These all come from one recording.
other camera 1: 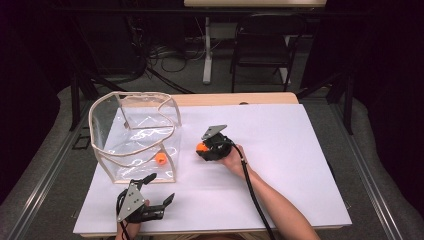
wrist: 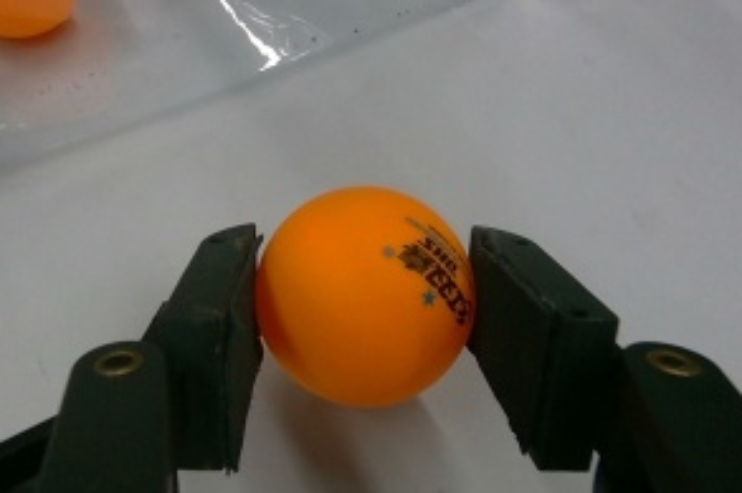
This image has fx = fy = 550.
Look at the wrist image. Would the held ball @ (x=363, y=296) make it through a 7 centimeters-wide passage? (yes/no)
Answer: yes
